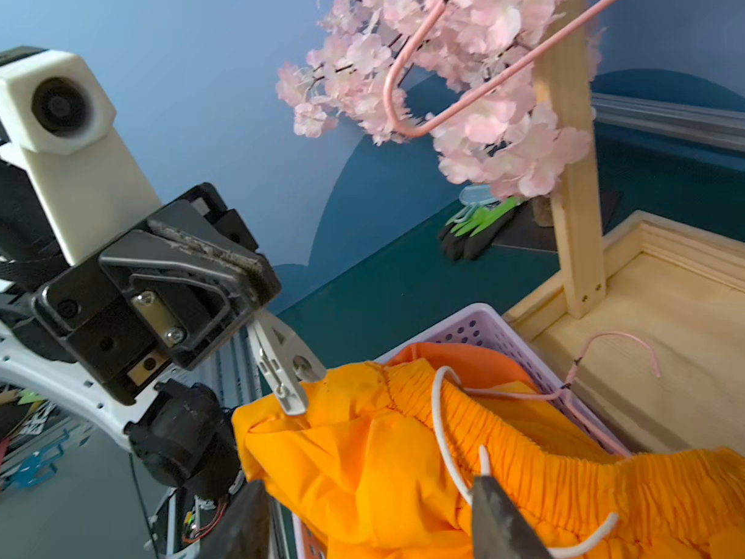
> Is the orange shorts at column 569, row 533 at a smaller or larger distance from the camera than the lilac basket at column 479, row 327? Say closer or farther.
Closer.
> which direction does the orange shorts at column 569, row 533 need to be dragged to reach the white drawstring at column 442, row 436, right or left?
Left.
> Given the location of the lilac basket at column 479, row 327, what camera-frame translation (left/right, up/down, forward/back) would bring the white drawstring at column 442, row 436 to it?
Right by 7.9 centimetres, up by 4.5 centimetres and forward by 19.1 centimetres.
